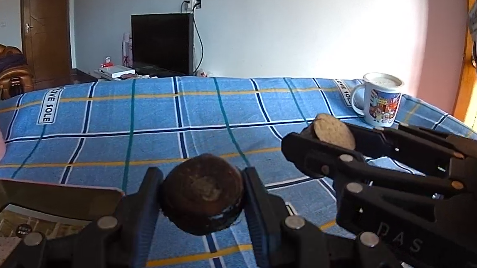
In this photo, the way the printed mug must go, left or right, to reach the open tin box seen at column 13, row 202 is left.
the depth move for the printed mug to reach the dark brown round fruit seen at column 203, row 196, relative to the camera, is closer
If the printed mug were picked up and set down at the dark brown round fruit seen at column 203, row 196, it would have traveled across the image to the left.
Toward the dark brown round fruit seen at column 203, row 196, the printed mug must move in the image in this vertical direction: down.
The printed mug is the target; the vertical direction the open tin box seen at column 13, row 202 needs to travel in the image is up.
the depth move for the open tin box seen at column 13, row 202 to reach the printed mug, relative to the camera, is farther
